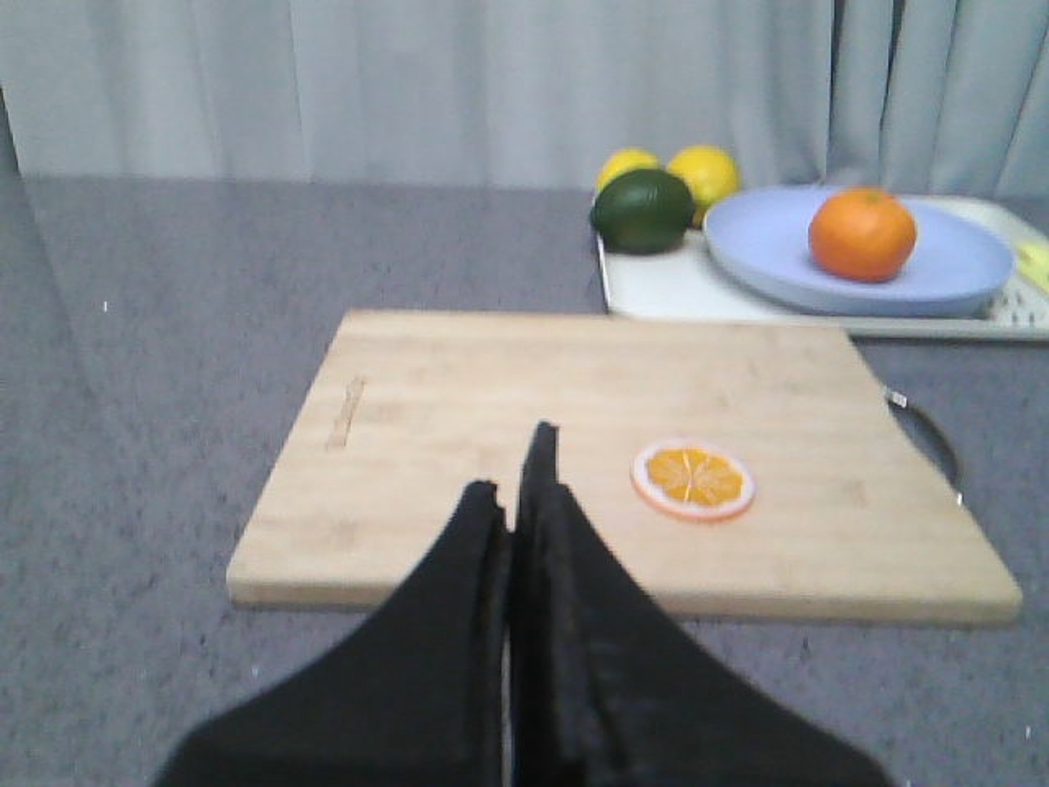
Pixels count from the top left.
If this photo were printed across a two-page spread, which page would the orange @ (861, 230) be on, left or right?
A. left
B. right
B
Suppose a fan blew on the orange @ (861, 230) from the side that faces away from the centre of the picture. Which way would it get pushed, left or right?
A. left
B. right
A
